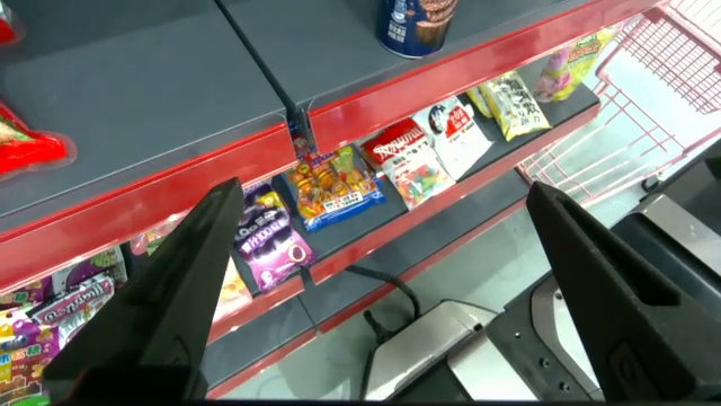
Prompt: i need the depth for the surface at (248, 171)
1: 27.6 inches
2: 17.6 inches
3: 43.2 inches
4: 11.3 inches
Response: 4

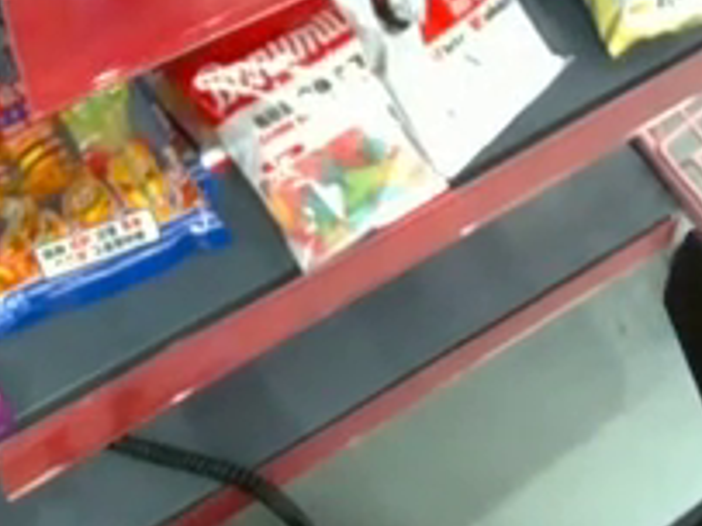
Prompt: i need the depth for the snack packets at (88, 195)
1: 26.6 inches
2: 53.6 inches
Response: 1

